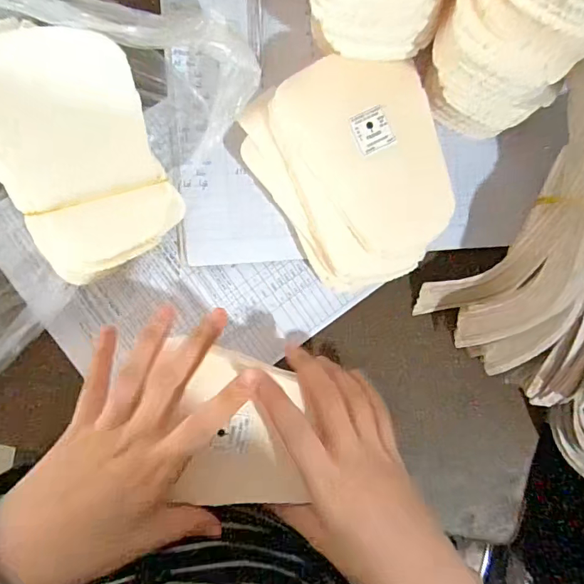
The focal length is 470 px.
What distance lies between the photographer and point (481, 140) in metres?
0.371

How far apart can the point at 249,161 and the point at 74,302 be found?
0.526ft

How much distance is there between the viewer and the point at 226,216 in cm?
35.6

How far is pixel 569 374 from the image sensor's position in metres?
0.340

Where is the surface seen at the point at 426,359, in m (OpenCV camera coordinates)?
(0.111, 0.056, 0.387)

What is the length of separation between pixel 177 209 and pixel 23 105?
0.110 m

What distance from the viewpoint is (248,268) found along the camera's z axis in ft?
1.177

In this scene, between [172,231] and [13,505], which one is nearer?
[13,505]

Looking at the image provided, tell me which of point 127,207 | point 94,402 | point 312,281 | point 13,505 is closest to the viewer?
point 13,505

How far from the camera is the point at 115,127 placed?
0.310 m

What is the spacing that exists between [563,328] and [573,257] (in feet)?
0.167

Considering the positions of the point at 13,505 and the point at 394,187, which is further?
the point at 394,187

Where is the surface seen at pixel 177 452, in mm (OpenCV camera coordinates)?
(-63, 88, 259)

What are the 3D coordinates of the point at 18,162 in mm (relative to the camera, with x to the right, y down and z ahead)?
(-168, -79, 288)

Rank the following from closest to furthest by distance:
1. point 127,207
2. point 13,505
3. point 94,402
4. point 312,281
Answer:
point 13,505
point 94,402
point 127,207
point 312,281

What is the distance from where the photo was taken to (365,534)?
0.934 ft

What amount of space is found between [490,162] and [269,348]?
231 millimetres

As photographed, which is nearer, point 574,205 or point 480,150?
point 574,205

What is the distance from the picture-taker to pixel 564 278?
1.087ft

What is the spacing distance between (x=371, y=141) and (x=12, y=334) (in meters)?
0.283

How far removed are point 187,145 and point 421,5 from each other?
7.02 inches

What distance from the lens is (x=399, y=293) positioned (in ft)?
1.233

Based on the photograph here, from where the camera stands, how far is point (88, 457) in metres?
0.258
